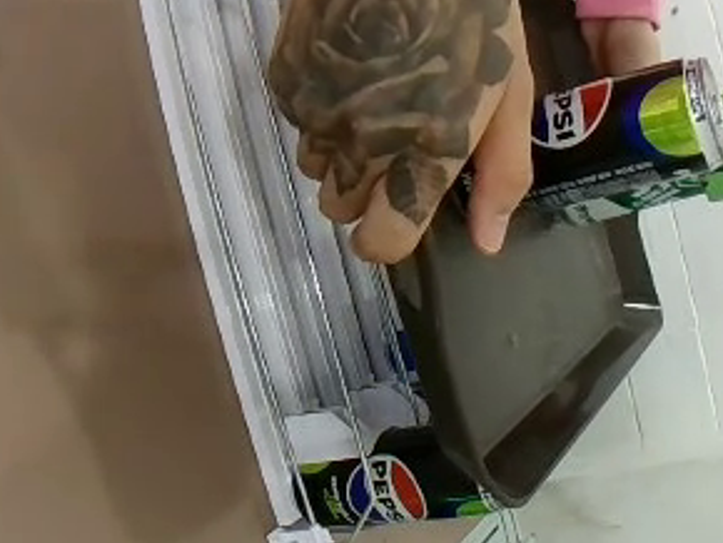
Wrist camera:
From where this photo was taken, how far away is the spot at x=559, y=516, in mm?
2191
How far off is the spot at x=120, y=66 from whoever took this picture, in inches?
19.8
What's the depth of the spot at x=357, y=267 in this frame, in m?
0.665
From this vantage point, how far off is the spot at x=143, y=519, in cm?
44.8
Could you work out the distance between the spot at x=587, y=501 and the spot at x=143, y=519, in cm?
188.3
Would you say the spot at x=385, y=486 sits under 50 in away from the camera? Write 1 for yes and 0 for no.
1
